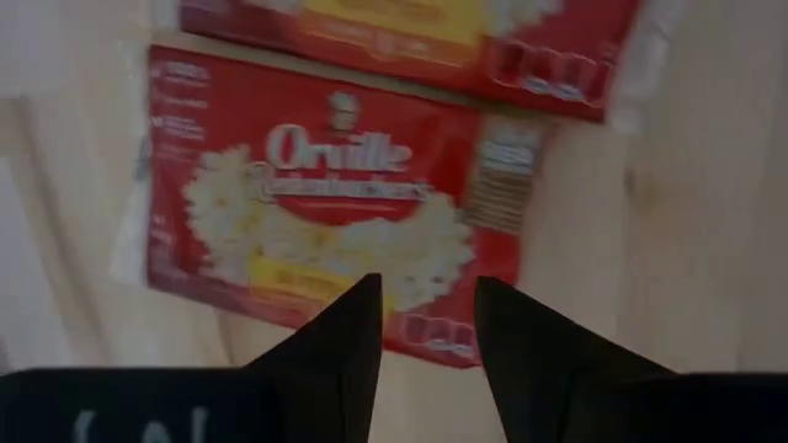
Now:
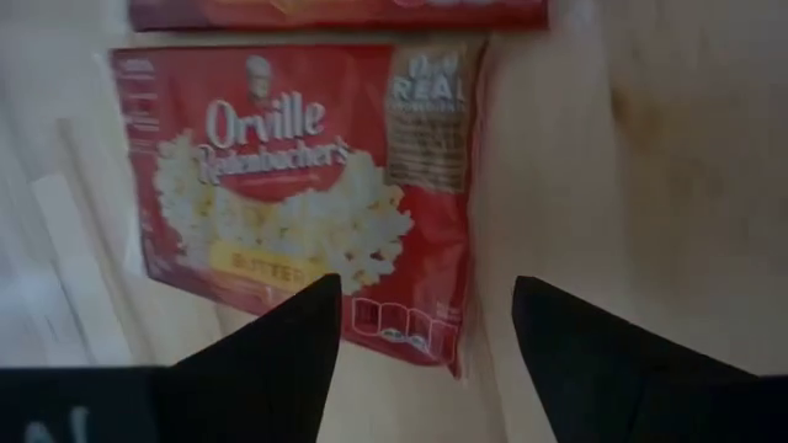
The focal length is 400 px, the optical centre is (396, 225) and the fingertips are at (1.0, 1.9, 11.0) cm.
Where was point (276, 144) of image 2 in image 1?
[350, 174]
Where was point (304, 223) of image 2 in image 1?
[369, 247]
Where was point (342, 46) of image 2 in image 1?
[437, 102]
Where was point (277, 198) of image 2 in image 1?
[341, 223]
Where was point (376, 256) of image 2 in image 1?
[436, 280]
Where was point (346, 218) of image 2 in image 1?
[414, 247]
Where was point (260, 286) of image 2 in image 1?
[304, 301]
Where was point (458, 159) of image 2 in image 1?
[522, 210]
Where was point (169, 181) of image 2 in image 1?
[206, 192]
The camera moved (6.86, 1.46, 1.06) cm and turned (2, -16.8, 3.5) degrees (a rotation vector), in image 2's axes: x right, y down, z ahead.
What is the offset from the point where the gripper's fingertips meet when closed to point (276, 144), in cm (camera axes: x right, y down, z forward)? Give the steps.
In image 1: (350, 174)
Lens distortion: small
Without the rotation = (350, 174) rotated by (-2, 16.8, -3.5) degrees = (466, 187)
Disparity in x = 466 - 276 = 190 px
Pixels from centre = 466 - 396 = 70 px
Depth = (focal length × move right - pixels from centre × move ahead) / disparity = (400 × 6.86 - 70 × 1.06) / 190 = (2744 - 74.2) / 190 = 2669.8 / 190 = 14.1 cm
Right of the camera = (x - centre x) × depth / focal length = (276 - 396) × 14.1 / 400 = -4.2 cm
Down from the camera = (y - centre y) × depth / focal length = (144 - 225) × 14.1 / 400 = -2.9 cm
From the fingertips = (right, down, depth) - fingertips = (-4.2, -2.9, 14.1) - (1.0, 1.9, 11.0) = (-5.2, -4.8, 3.1) cm
Would the fingertips close on that exact spot? no
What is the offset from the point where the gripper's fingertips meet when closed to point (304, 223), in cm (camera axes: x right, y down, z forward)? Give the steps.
In image 1: (369, 247)
Lens distortion: small
Without the rotation = (369, 247) rotated by (-2, 16.8, -3.5) degrees = (490, 260)
Disparity in x = 490 - 304 = 186 px
Pixels from centre = 490 - 396 = 94 px
Depth = (focal length × move right - pixels from centre × move ahead) / disparity = (400 × 6.86 - 94 × 1.06) / 186 = (2744 - 99.64) / 186 = 2644.36 / 186 = 14.2 cm
Right of the camera = (x - centre x) × depth / focal length = (304 - 396) × 14.2 / 400 = -3.3 cm
Down from the camera = (y - centre y) × depth / focal length = (223 - 225) × 14.2 / 400 = -0.1 cm
From the fingertips = (right, down, depth) - fingertips = (-3.3, -0.1, 14.2) - (1.0, 1.9, 11.0) = (-4.3, -2.0, 3.2) cm
Would the fingertips close on that exact spot? no
